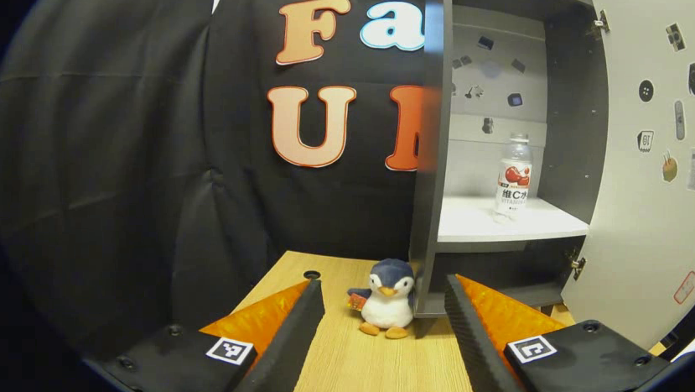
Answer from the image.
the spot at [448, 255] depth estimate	707 millimetres
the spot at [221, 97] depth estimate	883 millimetres
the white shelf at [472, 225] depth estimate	460 millimetres
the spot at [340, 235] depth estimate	1004 millimetres
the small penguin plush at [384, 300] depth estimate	560 millimetres
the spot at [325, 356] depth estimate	505 millimetres
